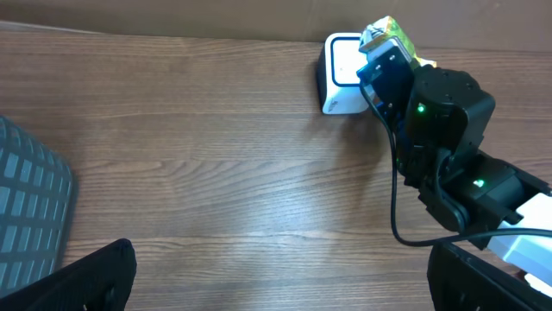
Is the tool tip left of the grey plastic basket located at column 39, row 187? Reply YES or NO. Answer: NO
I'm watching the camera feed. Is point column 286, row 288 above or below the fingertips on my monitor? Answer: below
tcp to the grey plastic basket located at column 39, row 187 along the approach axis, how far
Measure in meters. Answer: 0.210
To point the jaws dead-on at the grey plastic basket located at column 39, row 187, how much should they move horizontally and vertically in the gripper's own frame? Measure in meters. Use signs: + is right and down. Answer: [-0.286, 0.107]
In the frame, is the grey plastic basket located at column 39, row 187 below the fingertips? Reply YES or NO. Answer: NO
